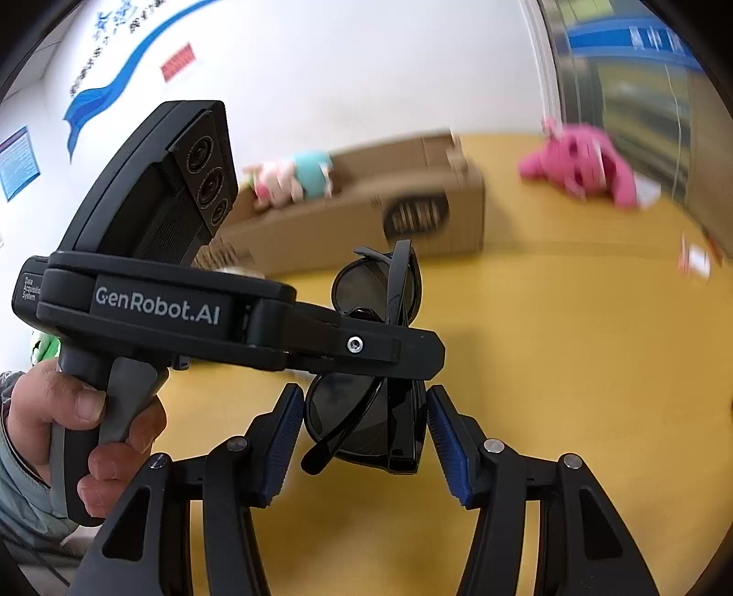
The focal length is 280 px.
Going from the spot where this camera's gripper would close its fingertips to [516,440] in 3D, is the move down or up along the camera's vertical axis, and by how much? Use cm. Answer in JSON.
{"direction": "down", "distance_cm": 4.3}

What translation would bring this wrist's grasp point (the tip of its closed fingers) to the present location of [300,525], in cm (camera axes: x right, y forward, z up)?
(-4.2, 1.5, -10.0)

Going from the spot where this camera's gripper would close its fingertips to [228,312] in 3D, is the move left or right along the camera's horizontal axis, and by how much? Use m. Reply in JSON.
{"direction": "left", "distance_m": 0.030}

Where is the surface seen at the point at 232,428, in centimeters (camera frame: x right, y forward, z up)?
(-11.3, 21.2, -9.7)

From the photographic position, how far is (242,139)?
945 millimetres

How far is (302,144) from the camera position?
0.94 m

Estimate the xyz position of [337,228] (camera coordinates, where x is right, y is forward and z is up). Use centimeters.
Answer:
(-2.8, 29.8, 9.7)

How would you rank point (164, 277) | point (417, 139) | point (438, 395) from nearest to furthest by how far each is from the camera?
point (164, 277) < point (438, 395) < point (417, 139)

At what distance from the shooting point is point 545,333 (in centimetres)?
19.6

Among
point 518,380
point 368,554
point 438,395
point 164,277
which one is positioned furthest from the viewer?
point 518,380

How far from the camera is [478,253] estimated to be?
0.29 m

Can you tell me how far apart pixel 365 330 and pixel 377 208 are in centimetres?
21.4

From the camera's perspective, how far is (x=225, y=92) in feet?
2.54

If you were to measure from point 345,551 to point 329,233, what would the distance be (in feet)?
0.97

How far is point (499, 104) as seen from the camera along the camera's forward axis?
2.214 ft

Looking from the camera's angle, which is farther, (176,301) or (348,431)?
(348,431)

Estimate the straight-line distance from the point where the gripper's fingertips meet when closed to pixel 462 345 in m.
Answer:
0.12

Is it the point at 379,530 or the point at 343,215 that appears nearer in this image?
the point at 379,530

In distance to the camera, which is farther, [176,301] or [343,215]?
[343,215]

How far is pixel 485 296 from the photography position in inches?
9.57

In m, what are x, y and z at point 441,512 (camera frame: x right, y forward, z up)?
(0.047, 0.133, -0.115)

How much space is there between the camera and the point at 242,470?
6.7 cm

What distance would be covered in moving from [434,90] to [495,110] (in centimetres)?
22.2

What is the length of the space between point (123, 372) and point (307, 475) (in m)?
0.14

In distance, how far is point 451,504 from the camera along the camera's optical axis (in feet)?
0.44

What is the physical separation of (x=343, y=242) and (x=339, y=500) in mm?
256

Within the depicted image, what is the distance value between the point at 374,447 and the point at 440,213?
232 mm
